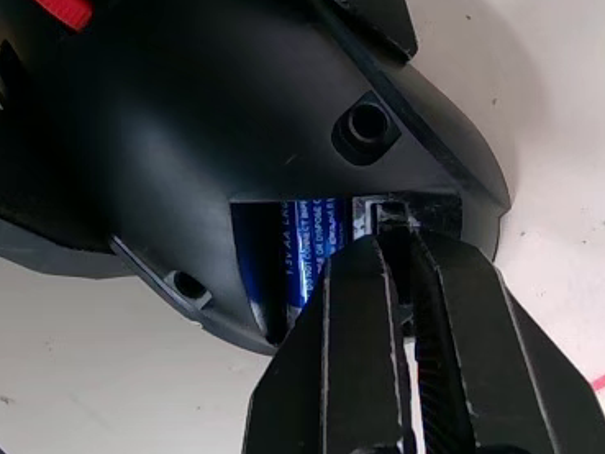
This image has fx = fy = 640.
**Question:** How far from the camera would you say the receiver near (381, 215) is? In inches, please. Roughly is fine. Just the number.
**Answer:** 4

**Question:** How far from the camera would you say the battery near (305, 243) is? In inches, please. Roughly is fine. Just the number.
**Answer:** 5

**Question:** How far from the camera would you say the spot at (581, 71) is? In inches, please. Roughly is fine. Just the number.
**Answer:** 5

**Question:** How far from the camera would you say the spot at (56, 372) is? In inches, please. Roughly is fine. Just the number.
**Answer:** 7

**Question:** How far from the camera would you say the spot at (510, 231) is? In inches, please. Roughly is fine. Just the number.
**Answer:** 5

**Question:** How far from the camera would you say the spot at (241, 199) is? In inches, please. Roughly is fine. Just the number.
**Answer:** 4

